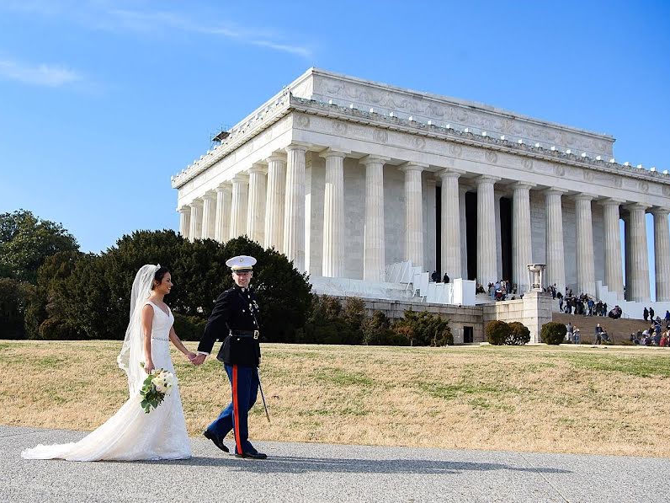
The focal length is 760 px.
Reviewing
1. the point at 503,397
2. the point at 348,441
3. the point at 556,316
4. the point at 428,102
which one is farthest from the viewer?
the point at 428,102

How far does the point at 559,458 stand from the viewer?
11.0 metres

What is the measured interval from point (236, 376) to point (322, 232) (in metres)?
49.2

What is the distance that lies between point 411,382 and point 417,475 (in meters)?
9.28

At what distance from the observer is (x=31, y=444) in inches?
434

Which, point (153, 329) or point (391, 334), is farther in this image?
point (391, 334)

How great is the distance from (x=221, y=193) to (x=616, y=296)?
35.5 metres

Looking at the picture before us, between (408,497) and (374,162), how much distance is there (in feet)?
166

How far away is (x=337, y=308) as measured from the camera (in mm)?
42261

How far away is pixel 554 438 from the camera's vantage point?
533 inches

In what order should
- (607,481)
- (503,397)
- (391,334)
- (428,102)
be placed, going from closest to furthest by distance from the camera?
(607,481) < (503,397) < (391,334) < (428,102)

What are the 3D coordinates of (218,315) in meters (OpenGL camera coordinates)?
(-1.54, -0.85, -10.07)

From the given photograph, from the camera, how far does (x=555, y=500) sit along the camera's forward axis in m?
7.75

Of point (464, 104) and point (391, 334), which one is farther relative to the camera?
point (464, 104)

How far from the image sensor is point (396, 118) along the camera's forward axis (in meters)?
57.5

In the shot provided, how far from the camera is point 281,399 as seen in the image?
16.4m

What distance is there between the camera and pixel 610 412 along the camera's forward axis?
15475 mm

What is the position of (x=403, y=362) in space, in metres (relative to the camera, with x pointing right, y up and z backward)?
(1.85, -3.01, -20.65)

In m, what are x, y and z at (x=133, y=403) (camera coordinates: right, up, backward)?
(-2.55, -1.92, -9.60)

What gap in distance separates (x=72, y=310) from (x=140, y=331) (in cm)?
2911

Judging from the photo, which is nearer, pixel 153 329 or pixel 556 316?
pixel 153 329

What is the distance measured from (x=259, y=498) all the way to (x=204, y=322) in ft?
85.6

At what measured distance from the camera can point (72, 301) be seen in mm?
37729
